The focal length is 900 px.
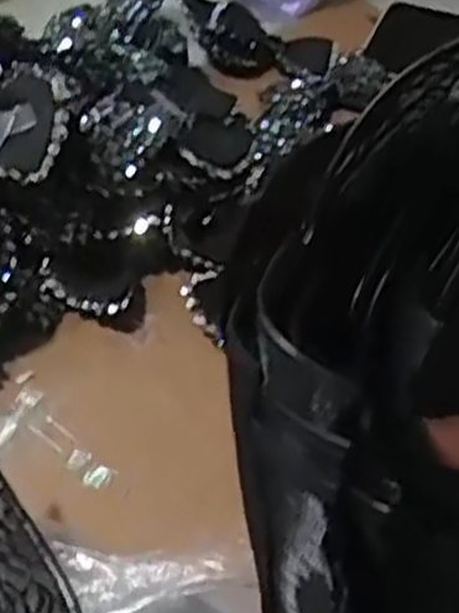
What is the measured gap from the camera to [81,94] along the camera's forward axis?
0.493m

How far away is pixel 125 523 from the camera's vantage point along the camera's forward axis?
429 millimetres

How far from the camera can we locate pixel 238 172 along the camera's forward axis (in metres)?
0.506

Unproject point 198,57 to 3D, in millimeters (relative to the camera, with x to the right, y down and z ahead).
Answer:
(-22, -171, 647)

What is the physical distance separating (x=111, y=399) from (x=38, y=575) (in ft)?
0.422

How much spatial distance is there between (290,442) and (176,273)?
10.98 inches

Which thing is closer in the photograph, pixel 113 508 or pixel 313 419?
pixel 313 419

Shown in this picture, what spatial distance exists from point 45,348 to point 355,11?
364 mm

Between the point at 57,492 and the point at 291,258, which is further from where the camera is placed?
the point at 57,492

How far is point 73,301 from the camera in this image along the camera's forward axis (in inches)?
19.21

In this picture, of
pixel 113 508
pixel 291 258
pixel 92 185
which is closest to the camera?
pixel 291 258

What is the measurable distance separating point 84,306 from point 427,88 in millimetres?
244

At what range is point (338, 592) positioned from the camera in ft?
0.854

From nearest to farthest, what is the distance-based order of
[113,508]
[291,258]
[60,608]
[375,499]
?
1. [375,499]
2. [291,258]
3. [60,608]
4. [113,508]

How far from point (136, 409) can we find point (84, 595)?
0.125 m

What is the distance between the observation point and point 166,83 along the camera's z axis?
57.6 cm

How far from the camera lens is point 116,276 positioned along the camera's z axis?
1.647 ft

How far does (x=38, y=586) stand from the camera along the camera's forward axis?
34.4 centimetres

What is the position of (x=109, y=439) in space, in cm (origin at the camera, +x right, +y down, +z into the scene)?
(-5.9, 6.5, 44.1)

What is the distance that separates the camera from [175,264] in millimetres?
512

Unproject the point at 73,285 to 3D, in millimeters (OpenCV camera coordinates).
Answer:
(-85, -11, 495)

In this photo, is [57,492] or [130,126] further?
[130,126]

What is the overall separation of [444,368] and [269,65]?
1.141ft
